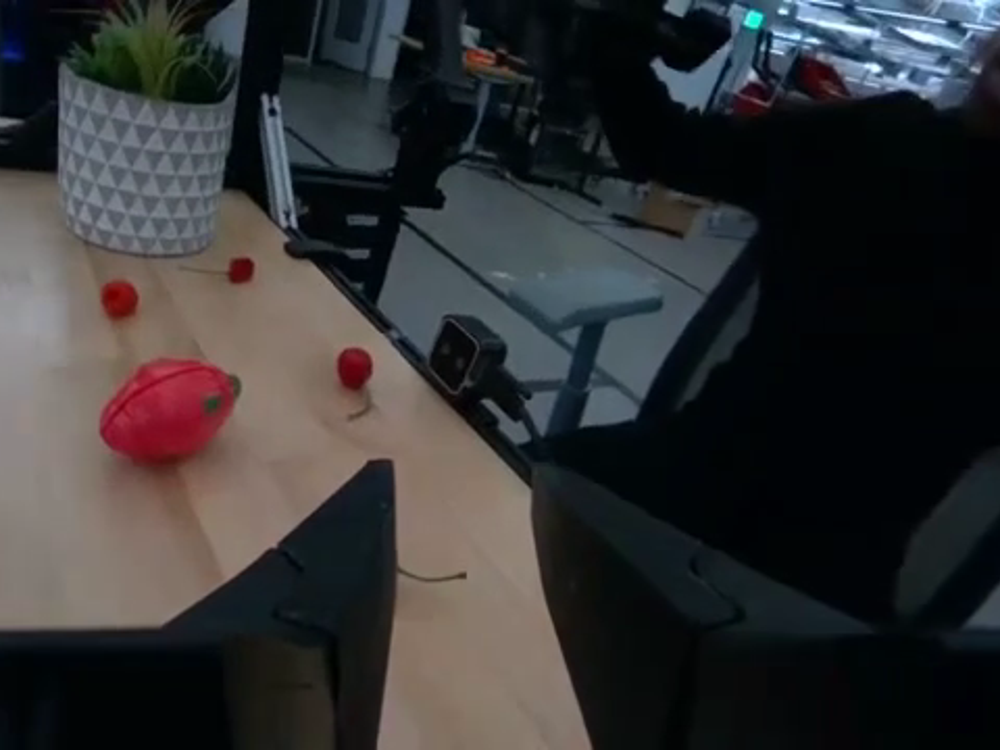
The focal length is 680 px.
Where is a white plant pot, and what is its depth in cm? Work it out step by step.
Location: (142, 146)
Edges: (59, 154), (221, 180)
Size in pixels = √((221 - 59)² + (180 - 154)²) = 164 px
True size ≈ 12.5 cm
Distance from the camera = focal length · true size / size in pixels = 680 · 12.5 / 164 = 51.8 cm
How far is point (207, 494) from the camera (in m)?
0.338
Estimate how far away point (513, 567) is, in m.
0.352
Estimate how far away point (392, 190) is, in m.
0.888
